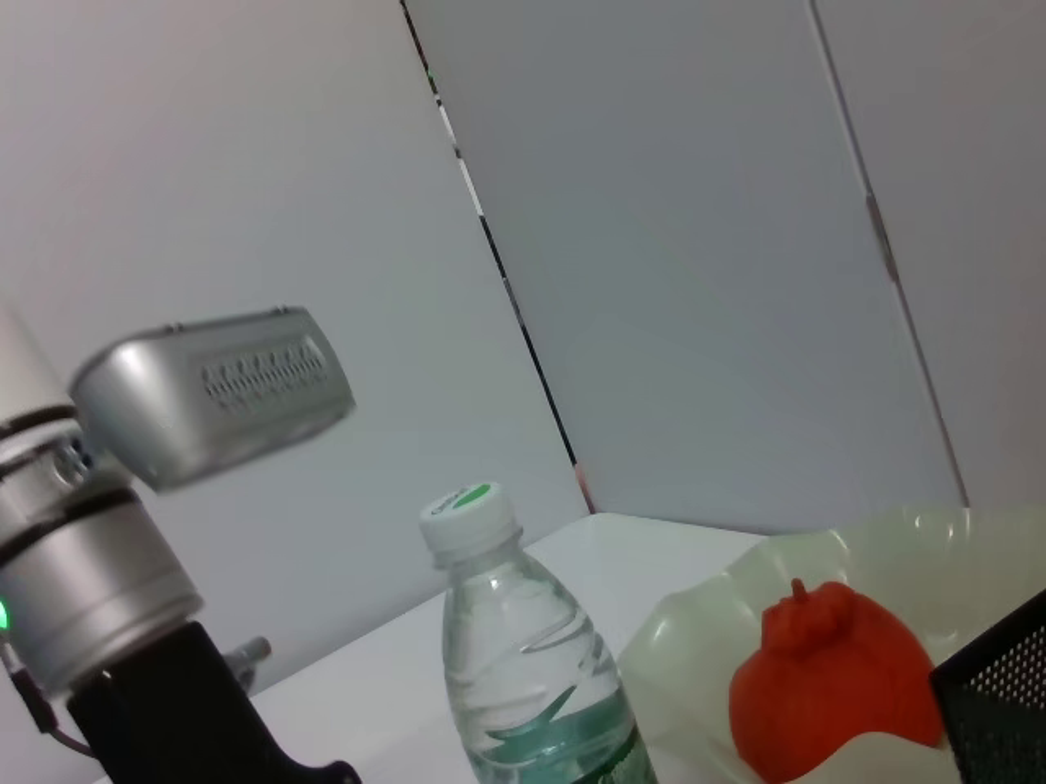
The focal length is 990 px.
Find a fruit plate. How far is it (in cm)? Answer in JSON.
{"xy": [916, 547], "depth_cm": 50.1}
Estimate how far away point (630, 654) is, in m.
0.48
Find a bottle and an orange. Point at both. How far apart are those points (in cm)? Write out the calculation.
Bottle: pixel (523, 654), depth ≈ 33.2 cm
Orange: pixel (826, 670), depth ≈ 40.4 cm
Gap in the image plane ≈ 12.4 cm
Depth gap = 40.4 - 33.2 = 7.2 cm
Straight-line distance = √(gap in the image plane² + depth gap²) = √(12.4² + 7.2²) = 14.3 cm
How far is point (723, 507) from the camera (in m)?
0.74
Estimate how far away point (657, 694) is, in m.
0.46
